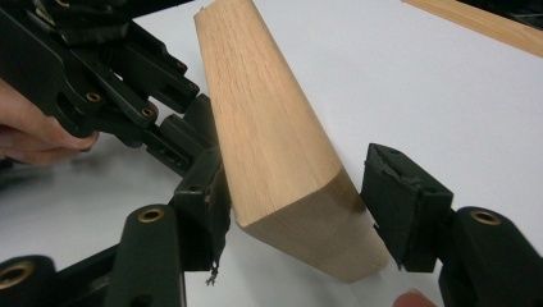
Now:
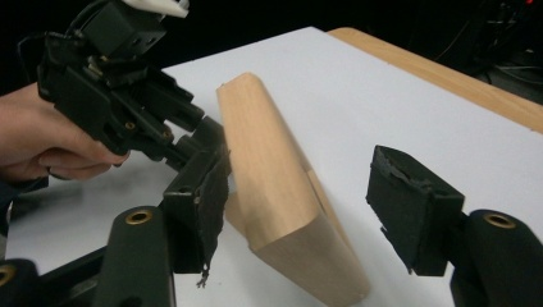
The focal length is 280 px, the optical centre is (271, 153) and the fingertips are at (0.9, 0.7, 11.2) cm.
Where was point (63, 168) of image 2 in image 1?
[17, 150]
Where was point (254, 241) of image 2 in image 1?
[243, 214]
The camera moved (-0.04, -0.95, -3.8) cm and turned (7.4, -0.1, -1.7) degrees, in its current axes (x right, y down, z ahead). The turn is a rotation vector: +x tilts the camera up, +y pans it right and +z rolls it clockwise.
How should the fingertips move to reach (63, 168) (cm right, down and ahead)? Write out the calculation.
Match in image 1: (17, 150)
Lens distortion: small
With the camera's turn undone = (17, 150) rotated by (-7.4, 0.1, 1.7) degrees = (16, 179)
Disparity in x = 16 - 63 = -47 px
Pixels from centre = 16 - 271 = -255 px
Depth = (focal length * move right - pixels from centre * move ahead) / disparity = (280 * (-0.04) - (-255) * (-3.8)) / (-47) = (-11.2 - 969) / (-47) = -980.2 / (-47) = 20.9 cm
Right of the camera: about -15.7 cm
Down from the camera: about 1.1 cm
From the fingertips = (right, down, depth) - fingertips = (-15.7, 1.1, 20.9) - (0.9, 0.7, 11.2) = (-16.6, 0.4, 9.7) cm
Would the fingertips close on that exact spot? no
